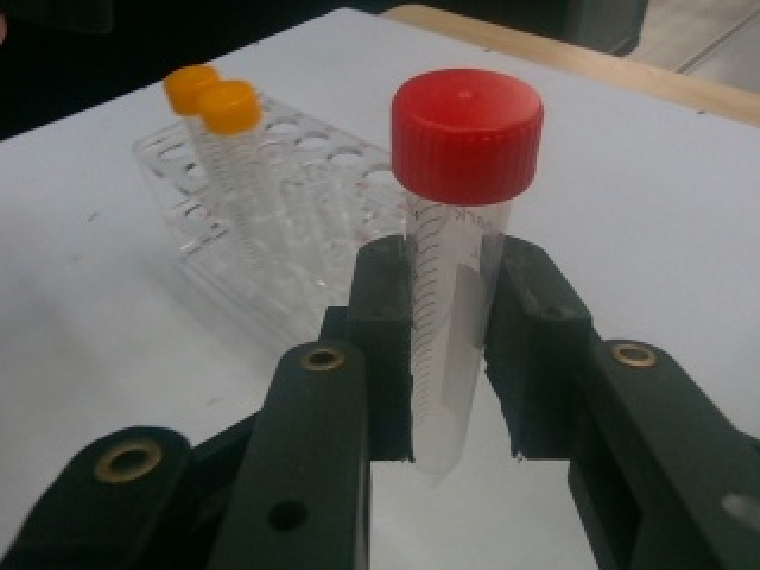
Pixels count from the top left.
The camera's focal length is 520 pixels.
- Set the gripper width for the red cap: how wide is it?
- 2 cm.
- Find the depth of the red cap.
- 6 cm.
